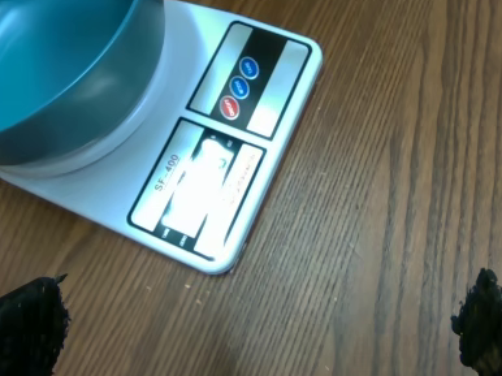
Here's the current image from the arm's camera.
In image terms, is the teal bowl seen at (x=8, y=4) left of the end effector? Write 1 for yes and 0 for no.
1
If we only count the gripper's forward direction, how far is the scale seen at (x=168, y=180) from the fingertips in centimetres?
13.5cm
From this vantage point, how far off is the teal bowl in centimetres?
27.3cm
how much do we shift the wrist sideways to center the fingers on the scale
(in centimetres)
5.7cm to the left
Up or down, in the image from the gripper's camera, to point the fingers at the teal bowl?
Up
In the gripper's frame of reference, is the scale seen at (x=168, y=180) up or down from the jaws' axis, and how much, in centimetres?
4.5cm down
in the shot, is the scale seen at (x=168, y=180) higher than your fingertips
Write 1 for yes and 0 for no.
1
